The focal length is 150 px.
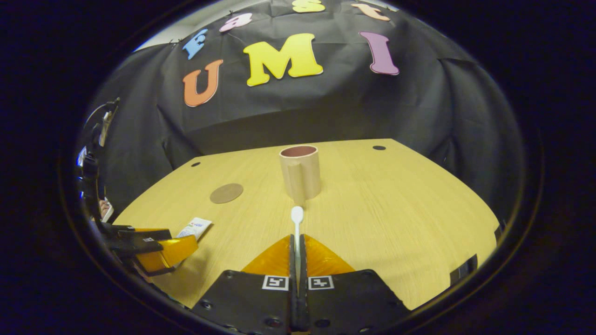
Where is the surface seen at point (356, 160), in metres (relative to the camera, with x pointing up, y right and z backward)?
(0.041, 0.181, -0.454)

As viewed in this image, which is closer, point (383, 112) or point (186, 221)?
point (186, 221)

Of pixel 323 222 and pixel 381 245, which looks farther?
pixel 323 222

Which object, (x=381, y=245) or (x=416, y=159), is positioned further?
(x=416, y=159)

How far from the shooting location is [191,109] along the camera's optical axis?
607mm

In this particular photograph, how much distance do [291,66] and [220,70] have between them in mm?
383

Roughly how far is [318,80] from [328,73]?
0.058 metres

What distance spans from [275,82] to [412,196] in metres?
0.699

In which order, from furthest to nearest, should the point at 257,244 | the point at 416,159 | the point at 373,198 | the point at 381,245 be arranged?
the point at 416,159, the point at 373,198, the point at 257,244, the point at 381,245

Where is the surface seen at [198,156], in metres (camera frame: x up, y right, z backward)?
(0.109, -0.631, -0.765)

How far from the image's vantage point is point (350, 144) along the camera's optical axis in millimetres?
614

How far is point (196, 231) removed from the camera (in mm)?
196

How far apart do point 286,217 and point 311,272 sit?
180 millimetres

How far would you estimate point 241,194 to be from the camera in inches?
13.38

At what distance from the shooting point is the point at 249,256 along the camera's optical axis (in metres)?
0.177

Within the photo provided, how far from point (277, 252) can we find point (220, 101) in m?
0.785

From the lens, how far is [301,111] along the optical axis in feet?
2.002

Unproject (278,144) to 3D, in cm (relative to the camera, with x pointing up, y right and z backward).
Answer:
(14.8, -10.6, -70.3)

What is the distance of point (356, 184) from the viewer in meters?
0.329

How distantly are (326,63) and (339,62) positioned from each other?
0.191 ft

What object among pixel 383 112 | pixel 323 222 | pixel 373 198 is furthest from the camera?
pixel 383 112

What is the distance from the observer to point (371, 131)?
628 mm

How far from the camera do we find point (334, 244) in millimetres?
189
